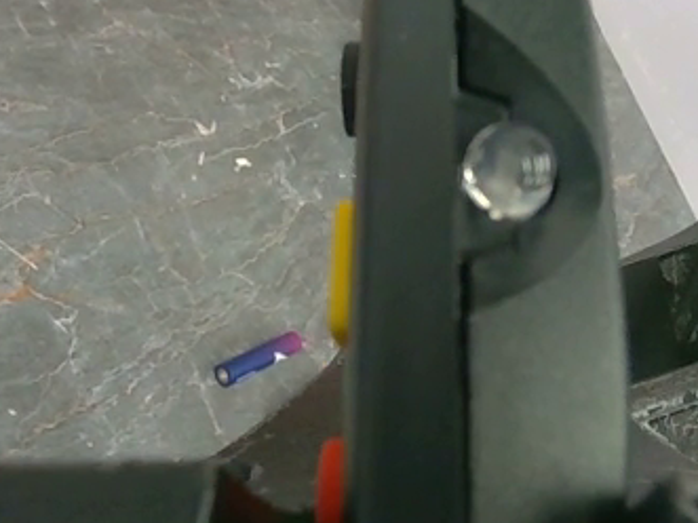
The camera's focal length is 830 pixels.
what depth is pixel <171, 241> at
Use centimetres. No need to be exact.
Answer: 38 centimetres
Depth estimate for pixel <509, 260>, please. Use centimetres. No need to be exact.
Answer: 6 centimetres
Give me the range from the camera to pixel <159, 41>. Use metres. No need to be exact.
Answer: 0.43 metres
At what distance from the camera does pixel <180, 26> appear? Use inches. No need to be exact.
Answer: 17 inches
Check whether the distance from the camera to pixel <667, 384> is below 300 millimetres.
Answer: yes
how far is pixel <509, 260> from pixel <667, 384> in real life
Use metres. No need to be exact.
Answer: 0.10 metres
